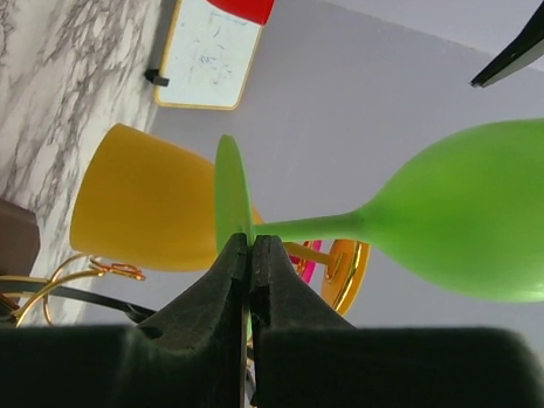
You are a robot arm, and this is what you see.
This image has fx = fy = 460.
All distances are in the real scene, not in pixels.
distance the point at x=342, y=260 to the point at x=201, y=213: 9.3 centimeters.
more distant of the point at x=28, y=112 / the point at x=276, y=348: The point at x=28, y=112.
3D distance between the point at x=276, y=348 and the point at x=41, y=15: 41.4 centimeters.
distance from camera to the point at x=342, y=260: 29.2 centimeters.
the point at x=20, y=109 observed depth: 38.2 centimeters.
estimated depth of the point at x=432, y=216: 17.2 centimeters.
